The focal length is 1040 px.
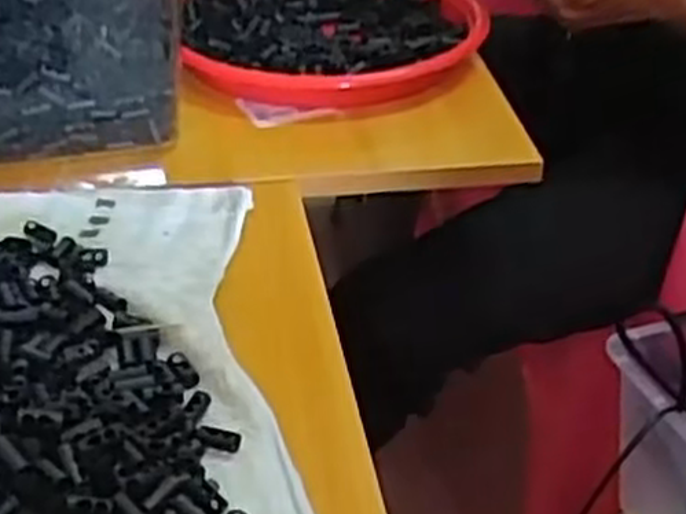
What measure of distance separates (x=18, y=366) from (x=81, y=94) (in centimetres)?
22.7

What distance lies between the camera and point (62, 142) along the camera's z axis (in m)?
0.639

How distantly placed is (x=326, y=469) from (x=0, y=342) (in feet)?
0.620

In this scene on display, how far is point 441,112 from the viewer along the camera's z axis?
727 millimetres

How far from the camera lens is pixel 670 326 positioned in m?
0.738

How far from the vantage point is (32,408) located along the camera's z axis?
40.7 centimetres

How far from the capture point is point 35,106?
62.1cm

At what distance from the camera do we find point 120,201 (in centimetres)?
60.9

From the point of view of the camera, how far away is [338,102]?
70.6cm

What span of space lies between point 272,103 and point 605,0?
25.2cm

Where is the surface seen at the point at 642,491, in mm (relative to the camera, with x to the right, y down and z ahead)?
(222, 174, 762)

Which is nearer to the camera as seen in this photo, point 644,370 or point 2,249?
point 2,249

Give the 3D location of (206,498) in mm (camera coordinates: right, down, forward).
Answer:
(-54, 96, 404)

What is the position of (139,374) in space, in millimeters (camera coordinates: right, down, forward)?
(-92, 53, 465)

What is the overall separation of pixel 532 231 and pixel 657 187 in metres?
0.097

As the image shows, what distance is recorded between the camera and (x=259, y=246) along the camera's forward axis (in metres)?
0.610

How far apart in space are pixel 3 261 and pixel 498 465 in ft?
1.716

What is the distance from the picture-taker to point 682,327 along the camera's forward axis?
0.743 metres

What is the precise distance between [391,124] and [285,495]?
0.361 metres
